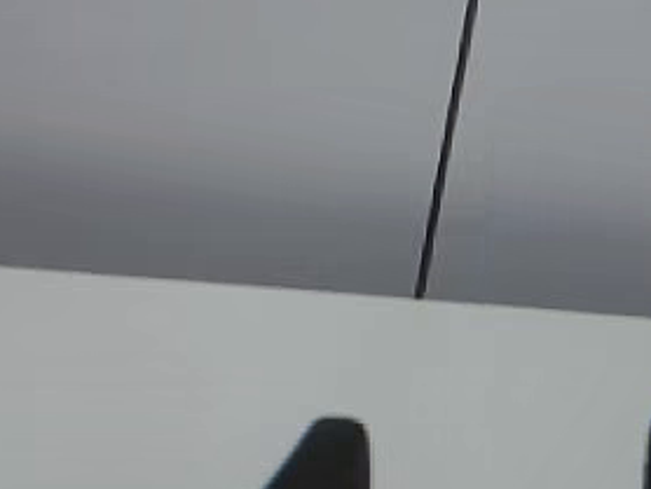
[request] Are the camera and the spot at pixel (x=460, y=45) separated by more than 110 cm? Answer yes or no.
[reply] no
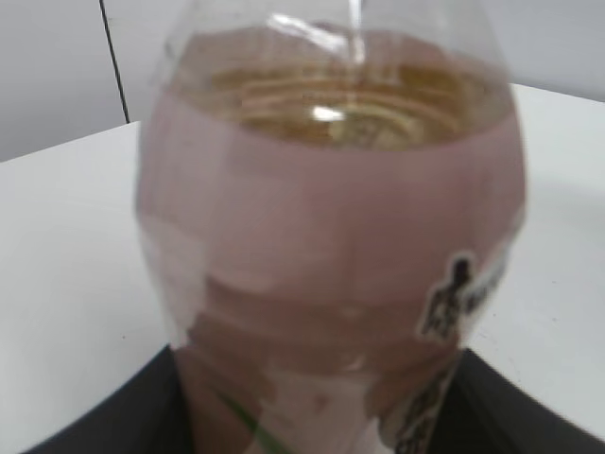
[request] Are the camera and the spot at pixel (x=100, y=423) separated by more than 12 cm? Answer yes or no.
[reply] no
